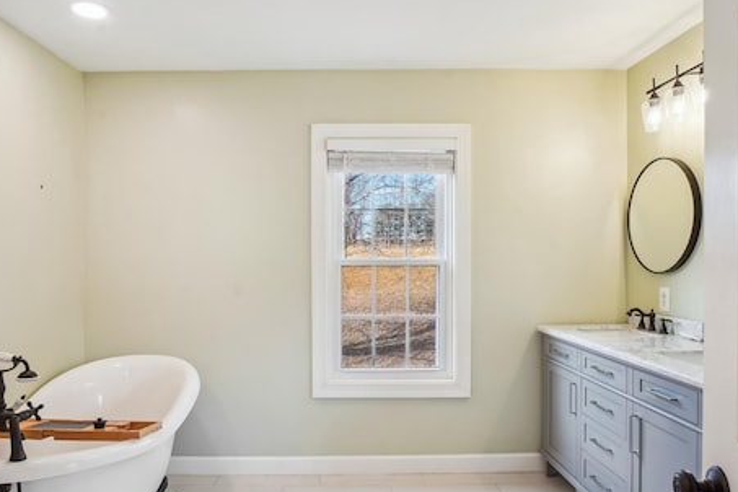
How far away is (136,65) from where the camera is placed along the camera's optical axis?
3159 millimetres

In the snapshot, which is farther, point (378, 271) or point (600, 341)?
point (378, 271)

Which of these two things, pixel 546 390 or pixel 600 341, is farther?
pixel 546 390

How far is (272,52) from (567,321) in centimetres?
245

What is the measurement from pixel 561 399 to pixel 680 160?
1.46 m

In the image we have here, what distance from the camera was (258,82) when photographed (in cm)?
329

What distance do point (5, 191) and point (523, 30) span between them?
276cm

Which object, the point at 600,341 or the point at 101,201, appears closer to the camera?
the point at 600,341

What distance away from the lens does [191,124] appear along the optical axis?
10.7 ft

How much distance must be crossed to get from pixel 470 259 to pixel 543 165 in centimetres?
76

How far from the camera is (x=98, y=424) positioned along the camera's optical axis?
2218mm

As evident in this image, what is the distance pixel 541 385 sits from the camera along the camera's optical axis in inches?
132

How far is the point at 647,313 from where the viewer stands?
314 centimetres

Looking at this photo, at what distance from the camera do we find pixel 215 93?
3.27m

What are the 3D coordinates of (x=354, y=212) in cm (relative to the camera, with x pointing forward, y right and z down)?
(340, -10, -21)

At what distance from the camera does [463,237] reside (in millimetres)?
3329

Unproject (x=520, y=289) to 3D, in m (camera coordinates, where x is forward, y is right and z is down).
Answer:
(3.37, 0.96, 0.28)

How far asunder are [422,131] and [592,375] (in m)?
1.71

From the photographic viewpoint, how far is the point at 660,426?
216cm

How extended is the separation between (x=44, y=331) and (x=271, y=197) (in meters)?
1.50

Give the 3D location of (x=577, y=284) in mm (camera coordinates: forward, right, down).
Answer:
(3398, 1321, 247)
